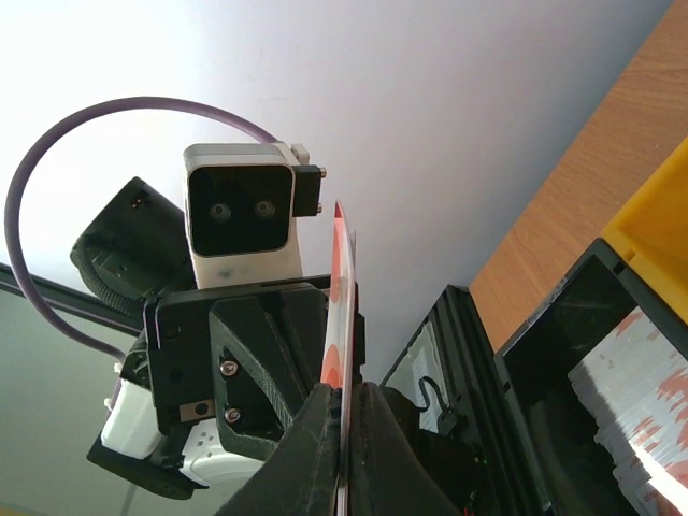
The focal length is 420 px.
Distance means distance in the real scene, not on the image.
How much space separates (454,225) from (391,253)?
0.10m

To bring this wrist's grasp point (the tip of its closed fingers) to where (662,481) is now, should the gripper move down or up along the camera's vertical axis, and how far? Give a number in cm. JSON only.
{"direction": "down", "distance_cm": 9.0}

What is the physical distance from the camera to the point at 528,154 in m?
0.57

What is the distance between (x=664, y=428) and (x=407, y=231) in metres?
0.43

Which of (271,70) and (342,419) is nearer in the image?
(342,419)

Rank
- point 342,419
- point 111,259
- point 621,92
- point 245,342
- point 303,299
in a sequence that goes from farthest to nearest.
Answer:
point 621,92
point 111,259
point 303,299
point 245,342
point 342,419

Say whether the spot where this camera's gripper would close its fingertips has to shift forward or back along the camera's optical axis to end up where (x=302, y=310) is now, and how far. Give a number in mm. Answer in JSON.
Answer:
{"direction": "forward", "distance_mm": 76}

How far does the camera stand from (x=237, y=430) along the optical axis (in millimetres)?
168

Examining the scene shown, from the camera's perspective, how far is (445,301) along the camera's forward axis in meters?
0.66

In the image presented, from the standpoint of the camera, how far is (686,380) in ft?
0.77

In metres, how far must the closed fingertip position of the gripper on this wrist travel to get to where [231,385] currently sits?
0.09

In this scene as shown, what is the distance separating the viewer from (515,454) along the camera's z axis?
37.9 cm

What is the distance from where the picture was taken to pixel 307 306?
0.570 ft

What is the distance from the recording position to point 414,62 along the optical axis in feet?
1.73

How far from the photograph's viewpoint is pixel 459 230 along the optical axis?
63.2 cm

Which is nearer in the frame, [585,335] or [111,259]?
[111,259]

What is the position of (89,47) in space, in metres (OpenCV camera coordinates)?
(-0.322, -0.264, 0.528)

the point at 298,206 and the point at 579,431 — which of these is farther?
the point at 579,431

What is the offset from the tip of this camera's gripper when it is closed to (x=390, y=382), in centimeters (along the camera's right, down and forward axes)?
(8.0, 18.5, 63.0)

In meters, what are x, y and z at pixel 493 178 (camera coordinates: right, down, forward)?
(0.211, -0.108, 0.590)

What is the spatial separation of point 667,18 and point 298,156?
1.496 ft

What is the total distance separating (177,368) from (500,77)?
1.700 ft

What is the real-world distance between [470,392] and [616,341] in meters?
0.21

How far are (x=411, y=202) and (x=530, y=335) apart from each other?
343mm

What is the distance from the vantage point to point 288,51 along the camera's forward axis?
20.72 inches

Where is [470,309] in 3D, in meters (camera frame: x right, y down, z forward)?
(0.180, 0.075, 0.596)

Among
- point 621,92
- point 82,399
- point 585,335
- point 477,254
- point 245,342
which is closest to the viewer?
point 245,342
